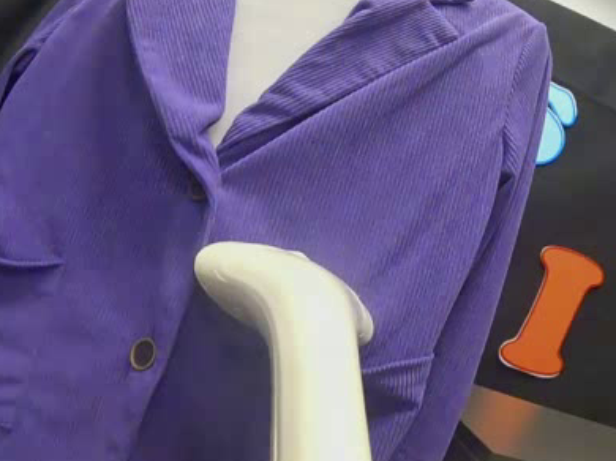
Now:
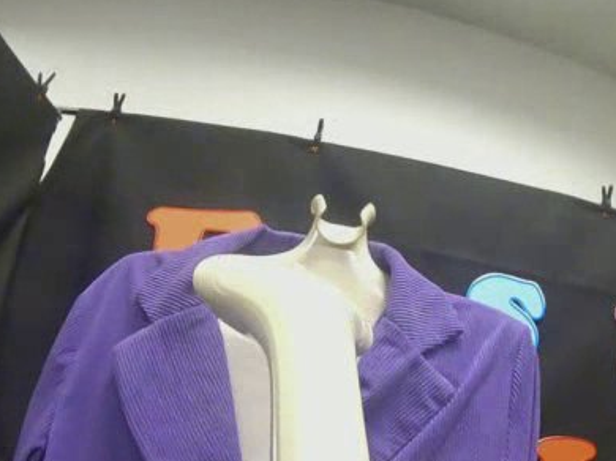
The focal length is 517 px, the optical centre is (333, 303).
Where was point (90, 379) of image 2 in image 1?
[102, 2]
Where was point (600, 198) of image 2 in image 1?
out of view
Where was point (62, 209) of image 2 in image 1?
out of view
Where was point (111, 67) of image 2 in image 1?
out of view
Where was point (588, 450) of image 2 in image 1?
[595, 275]
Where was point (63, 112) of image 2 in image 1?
out of view
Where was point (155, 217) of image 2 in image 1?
out of view
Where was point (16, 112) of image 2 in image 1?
out of view
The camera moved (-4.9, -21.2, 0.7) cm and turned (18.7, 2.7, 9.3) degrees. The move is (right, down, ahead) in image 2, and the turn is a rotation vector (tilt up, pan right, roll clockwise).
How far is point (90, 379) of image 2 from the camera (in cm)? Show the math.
Match in image 1: (102, 2)
Lens distortion: too large to triangulate
Depth ≈ 39.4 cm
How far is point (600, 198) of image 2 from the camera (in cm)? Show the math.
Match in image 1: out of view, so can't triangulate
Depth ≈ 135.8 cm
